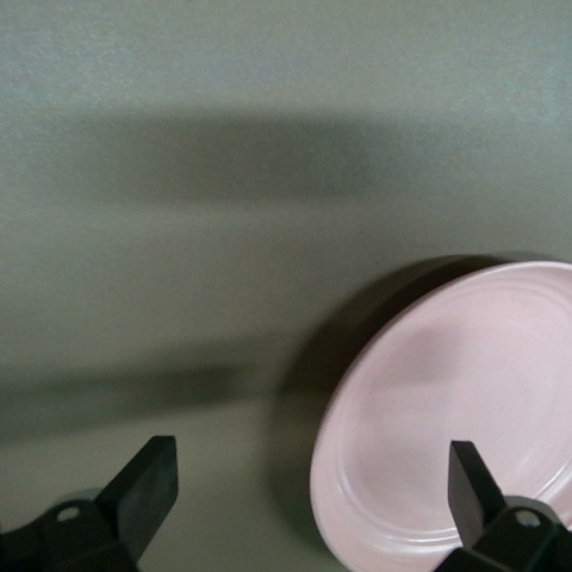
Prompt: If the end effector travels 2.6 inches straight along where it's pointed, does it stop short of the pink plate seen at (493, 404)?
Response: yes

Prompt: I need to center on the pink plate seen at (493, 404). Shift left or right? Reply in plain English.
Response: The lateral correction needed for the pink plate seen at (493, 404) is to the right.

